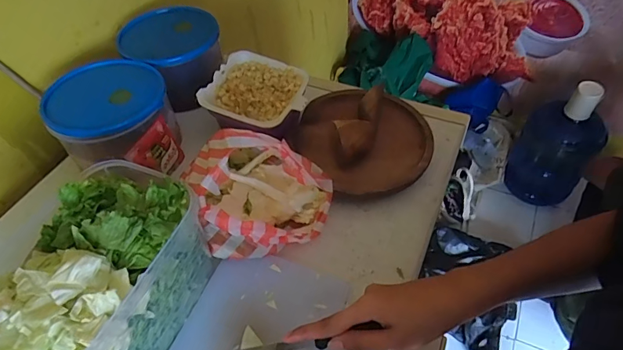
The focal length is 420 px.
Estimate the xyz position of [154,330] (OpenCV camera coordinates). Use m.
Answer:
(-0.142, 0.141, 0.378)

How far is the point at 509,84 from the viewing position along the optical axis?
1.675 m

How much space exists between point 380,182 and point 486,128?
1475 mm

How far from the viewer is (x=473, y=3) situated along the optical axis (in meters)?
1.514

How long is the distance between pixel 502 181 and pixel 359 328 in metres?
1.567

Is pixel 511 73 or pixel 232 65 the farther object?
pixel 511 73

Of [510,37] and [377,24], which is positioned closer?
[510,37]

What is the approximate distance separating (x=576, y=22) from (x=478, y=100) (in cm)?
44.2

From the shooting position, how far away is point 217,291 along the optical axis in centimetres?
45.8

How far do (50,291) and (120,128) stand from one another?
0.239 m

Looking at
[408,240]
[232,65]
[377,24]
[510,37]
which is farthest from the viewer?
[377,24]

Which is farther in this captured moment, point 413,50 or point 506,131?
point 506,131

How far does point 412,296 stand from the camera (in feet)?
1.231

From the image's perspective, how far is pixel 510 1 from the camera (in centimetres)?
146.1

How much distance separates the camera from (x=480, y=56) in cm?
166.1

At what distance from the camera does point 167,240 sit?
0.355m

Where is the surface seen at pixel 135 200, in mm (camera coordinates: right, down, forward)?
(-162, 23, 384)

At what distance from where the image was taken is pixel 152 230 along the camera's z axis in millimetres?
357

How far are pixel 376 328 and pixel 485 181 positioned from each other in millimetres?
1545

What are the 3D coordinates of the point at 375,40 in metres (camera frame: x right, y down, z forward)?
(0.256, -0.545, 1.684)

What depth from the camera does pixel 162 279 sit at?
366 mm

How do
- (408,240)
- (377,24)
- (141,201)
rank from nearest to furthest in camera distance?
(141,201), (408,240), (377,24)

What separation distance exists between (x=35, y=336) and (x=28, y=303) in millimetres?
31
